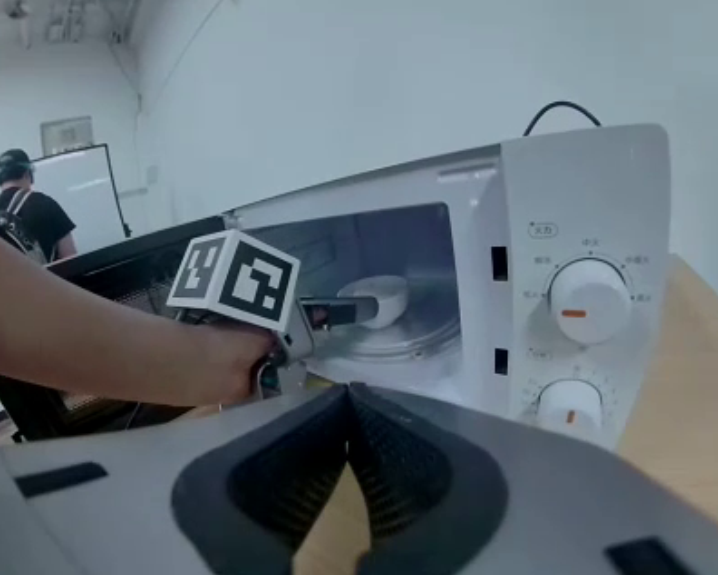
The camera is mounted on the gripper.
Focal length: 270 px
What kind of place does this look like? It looks like an indoor room with plain white walls and a whiteboard in the background.
Is the bowl at (394, 302) more distant from the camera than 30 centimeters? True or false? True.
From the camera, how far is the point at (584, 302), in centimeters? 10.5 centimeters.
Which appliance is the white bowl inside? Microwave
Between the point at (118, 349) and the point at (245, 49), which is further from where the shot was taken? The point at (245, 49).
The control panel at (579, 314) — depth, in centimeters? 10.7 centimeters.
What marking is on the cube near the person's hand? The cube has black and white square marker patterns on its faces.
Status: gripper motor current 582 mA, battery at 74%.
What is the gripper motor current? The gripper motor current is 582 mA.
